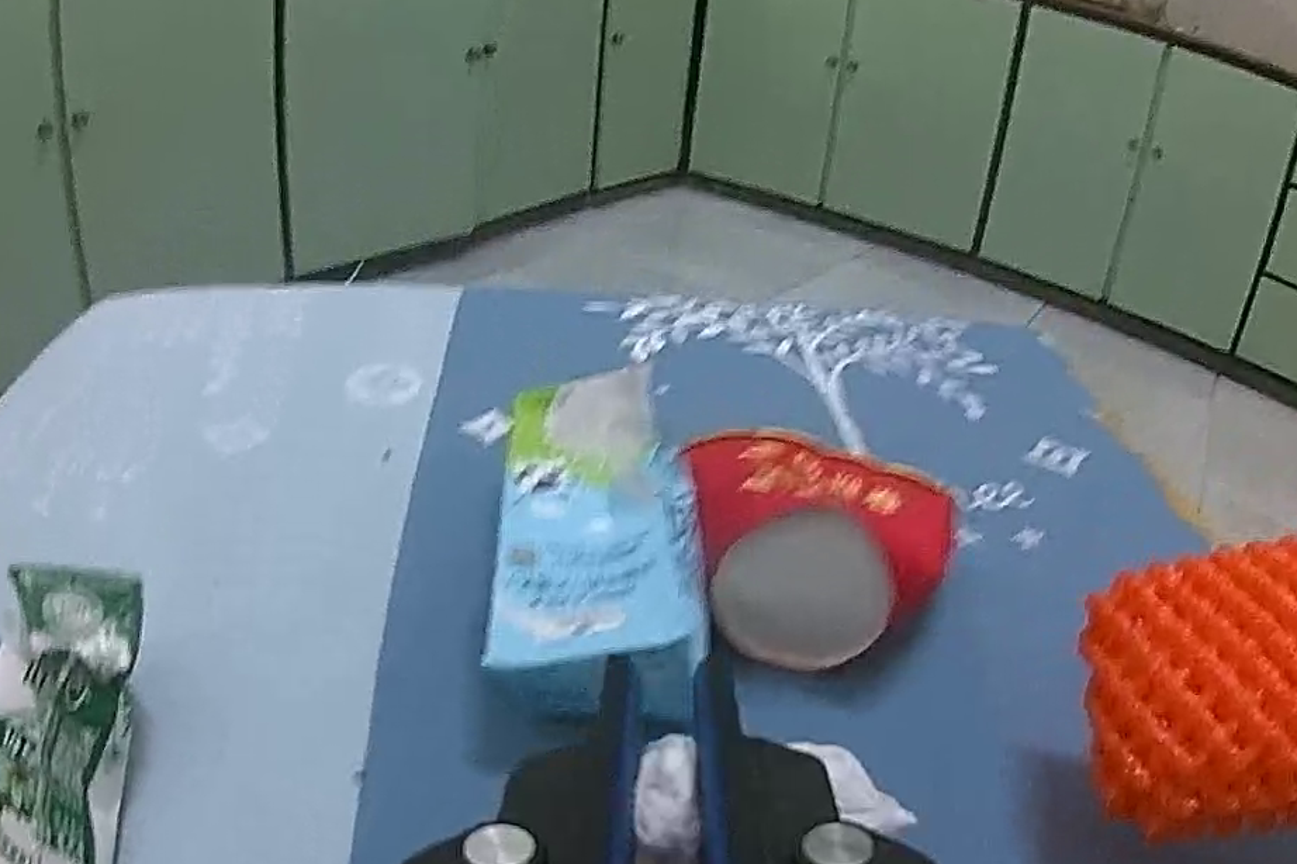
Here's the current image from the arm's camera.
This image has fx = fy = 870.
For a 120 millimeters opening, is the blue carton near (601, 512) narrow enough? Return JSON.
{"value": true}
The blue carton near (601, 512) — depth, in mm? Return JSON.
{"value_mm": 242}
